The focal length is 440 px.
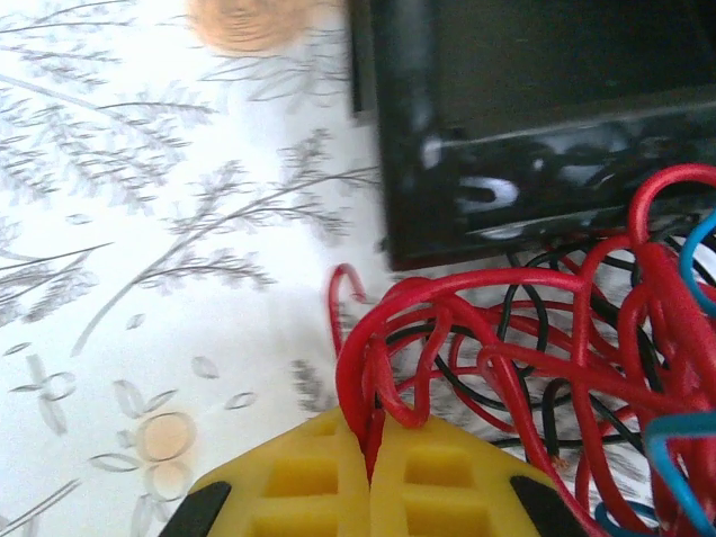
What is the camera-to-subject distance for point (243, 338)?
111 mm

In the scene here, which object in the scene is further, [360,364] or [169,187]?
[169,187]

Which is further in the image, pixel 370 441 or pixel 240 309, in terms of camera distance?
pixel 240 309

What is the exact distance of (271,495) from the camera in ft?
0.206

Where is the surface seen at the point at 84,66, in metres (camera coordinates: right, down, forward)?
(-0.082, -0.061, 0.132)

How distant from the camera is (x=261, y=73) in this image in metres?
0.131

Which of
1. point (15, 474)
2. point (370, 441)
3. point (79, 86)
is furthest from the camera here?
point (79, 86)

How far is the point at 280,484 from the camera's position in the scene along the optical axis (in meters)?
0.070

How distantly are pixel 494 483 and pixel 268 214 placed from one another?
0.280 feet

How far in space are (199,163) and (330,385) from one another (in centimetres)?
7.1

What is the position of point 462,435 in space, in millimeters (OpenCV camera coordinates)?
(18, 29, 76)

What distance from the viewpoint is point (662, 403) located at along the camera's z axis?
0.208ft

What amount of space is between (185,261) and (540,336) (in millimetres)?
91

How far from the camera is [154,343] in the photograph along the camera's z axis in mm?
111

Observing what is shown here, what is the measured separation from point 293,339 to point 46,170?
8.5 cm

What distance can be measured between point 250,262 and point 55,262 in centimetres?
5.2

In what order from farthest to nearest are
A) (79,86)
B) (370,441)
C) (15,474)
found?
1. (79,86)
2. (15,474)
3. (370,441)

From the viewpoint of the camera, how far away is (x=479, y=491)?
0.060m

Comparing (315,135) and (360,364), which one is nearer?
(360,364)

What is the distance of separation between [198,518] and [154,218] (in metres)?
0.085

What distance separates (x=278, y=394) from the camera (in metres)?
0.107

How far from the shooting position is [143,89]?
0.425 feet

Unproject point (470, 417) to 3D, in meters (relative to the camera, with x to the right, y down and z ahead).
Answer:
(0.027, 0.036, 0.106)
